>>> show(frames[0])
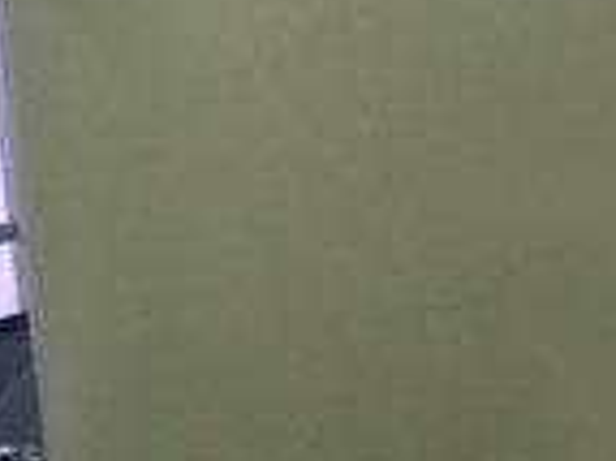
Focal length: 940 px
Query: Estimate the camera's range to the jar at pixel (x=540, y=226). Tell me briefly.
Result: Estimated at 51 mm.
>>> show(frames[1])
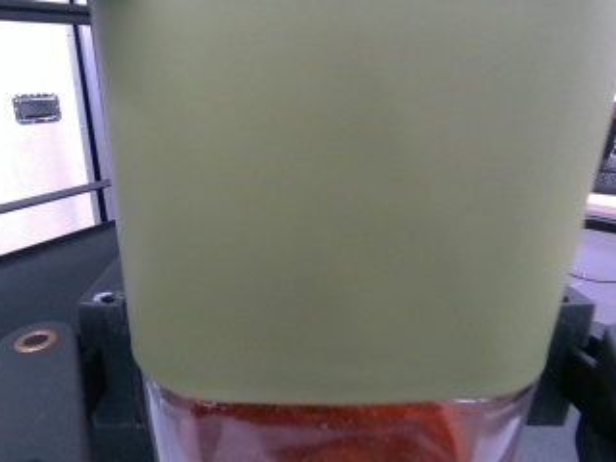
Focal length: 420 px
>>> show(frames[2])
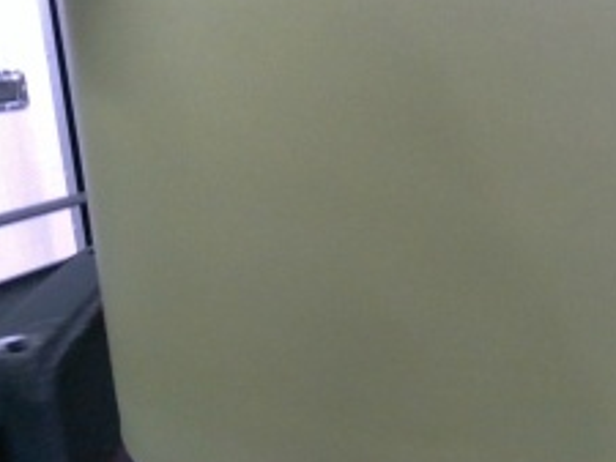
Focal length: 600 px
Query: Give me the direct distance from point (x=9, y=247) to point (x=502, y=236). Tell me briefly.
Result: Best guess: 1892 mm.
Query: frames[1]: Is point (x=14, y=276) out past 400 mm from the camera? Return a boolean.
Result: false
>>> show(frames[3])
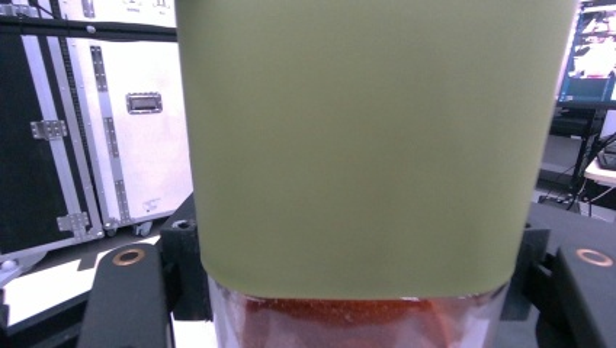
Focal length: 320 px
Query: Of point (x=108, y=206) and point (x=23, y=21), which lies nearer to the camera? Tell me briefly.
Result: Should be point (x=23, y=21).
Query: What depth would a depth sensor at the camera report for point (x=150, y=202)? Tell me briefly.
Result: 1674 mm, roughly.
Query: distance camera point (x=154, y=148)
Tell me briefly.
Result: Roughly 1625 mm from the viewpoint.
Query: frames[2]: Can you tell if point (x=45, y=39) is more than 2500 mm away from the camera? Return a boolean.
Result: false
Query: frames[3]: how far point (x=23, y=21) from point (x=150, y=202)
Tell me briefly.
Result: It's about 921 mm.
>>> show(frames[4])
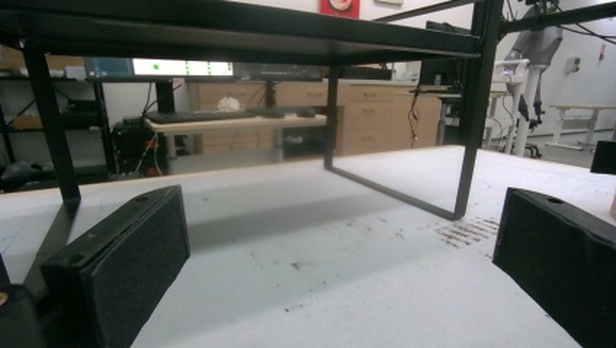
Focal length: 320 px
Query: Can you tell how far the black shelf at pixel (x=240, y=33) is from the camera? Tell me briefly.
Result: Somewhere near 169 mm.
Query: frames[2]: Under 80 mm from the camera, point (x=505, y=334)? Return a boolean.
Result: true
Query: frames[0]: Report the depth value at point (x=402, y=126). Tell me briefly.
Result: 51 mm from the camera.
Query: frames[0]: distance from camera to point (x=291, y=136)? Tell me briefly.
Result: The depth is 51 mm.
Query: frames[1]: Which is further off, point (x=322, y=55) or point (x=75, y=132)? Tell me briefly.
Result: Point (x=75, y=132), by depth.
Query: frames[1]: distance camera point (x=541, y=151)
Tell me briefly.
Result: I'd estimate 51 mm.
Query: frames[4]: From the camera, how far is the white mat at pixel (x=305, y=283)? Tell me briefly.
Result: That's 183 mm.
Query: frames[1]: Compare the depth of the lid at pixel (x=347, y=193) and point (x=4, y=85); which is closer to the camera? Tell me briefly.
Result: The lid at pixel (x=347, y=193) is nearer.
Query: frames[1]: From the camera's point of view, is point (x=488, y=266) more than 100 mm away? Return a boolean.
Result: false
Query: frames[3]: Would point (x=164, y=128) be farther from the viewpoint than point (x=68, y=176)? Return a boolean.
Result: true
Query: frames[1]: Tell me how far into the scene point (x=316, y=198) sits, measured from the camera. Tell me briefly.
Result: Somewhere near 51 mm.
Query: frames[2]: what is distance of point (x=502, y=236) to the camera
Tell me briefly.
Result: The camera is 51 mm from point (x=502, y=236).
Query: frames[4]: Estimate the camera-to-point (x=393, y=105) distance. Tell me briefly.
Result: 1862 mm, roughly.
